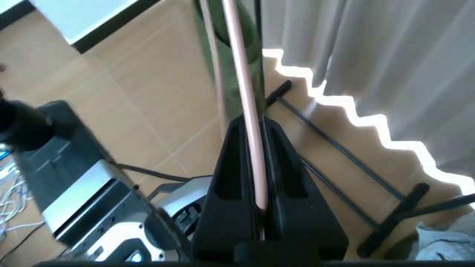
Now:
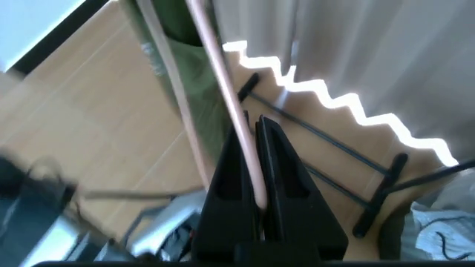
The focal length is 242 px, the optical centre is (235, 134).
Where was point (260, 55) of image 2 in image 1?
[295, 65]
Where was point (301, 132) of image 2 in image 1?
[322, 144]
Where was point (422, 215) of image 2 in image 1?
[426, 234]
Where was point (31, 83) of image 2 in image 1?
[88, 59]
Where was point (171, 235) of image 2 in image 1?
[183, 210]
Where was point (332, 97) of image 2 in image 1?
[359, 115]
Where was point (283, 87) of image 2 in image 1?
[312, 99]
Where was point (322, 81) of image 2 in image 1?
[351, 98]
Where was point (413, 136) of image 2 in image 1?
[437, 167]
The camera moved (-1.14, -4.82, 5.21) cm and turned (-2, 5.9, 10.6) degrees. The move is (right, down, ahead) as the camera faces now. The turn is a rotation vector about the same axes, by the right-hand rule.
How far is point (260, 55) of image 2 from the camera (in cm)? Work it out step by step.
Match in image 1: (295, 65)
Lens distortion: small
Corrected for the turn = (295, 65) rotated by (2, -5.9, -10.6) degrees = (255, 50)
Shift in x = 255 − 260 = -5 px, too small to triangulate
Depth by eye ≈ 112.3 cm
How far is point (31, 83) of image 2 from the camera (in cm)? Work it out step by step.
Match in image 1: (88, 59)
Lens distortion: small
Corrected for the turn = (88, 59) rotated by (2, -5.9, -10.6) degrees = (36, 77)
Shift in y = 77 − 83 = -6 px, too small to triangulate
Depth by eye ≈ 132.7 cm
